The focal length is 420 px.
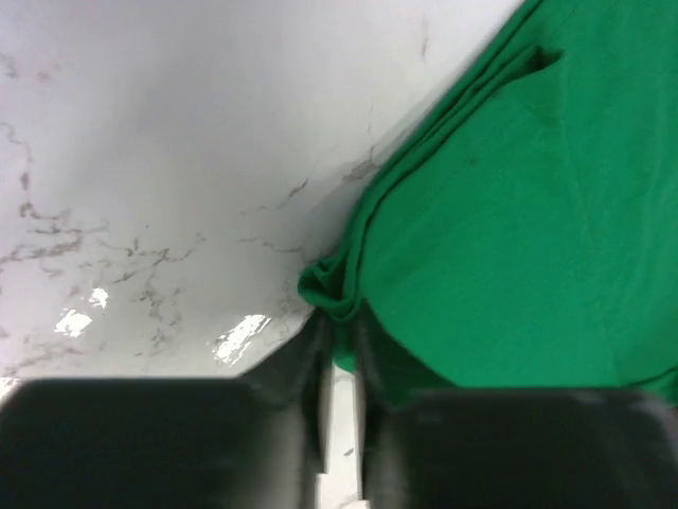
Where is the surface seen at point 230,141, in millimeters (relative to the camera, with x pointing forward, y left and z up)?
(105, 29, 29)

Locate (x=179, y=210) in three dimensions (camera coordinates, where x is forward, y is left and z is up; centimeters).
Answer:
(10.8, 4.3, 1.2)

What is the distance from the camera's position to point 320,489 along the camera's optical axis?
0.705 ft

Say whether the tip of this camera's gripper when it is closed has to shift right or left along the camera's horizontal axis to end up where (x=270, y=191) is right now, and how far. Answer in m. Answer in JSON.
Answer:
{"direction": "left", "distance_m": 0.019}

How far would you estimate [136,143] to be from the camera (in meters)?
0.095

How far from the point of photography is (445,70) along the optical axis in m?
0.127

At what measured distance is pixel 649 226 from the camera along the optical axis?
23.7 cm

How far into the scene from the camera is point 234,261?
123 mm

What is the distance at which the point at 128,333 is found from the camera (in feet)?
0.385

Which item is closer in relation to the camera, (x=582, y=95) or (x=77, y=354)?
(x=77, y=354)

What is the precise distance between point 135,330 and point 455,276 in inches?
4.81

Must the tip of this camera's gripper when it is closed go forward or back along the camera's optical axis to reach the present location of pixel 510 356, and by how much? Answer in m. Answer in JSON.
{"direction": "forward", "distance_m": 0.085}

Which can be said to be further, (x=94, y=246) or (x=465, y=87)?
(x=465, y=87)

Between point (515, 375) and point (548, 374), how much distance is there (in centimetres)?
3.5

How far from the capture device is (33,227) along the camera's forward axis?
93mm

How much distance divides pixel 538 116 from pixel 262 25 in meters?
0.106

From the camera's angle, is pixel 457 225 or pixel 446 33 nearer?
pixel 446 33

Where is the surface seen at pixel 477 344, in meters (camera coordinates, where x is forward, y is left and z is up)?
(0.212, -0.068, -0.045)

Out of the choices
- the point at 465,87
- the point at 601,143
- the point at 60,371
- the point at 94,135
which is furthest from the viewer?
the point at 601,143

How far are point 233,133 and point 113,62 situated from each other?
29 mm

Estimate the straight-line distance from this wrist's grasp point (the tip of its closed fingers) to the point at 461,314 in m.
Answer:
0.071

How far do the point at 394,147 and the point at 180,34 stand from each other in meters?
0.068

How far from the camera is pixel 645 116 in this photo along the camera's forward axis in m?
0.185

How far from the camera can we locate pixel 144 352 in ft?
0.403

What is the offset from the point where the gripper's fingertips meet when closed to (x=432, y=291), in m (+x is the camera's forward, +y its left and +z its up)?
(0.024, -0.038, 0.004)

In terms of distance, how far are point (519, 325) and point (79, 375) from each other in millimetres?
200

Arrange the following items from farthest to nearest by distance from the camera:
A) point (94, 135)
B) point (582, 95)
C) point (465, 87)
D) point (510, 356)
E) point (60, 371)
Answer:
point (510, 356) → point (582, 95) → point (465, 87) → point (60, 371) → point (94, 135)
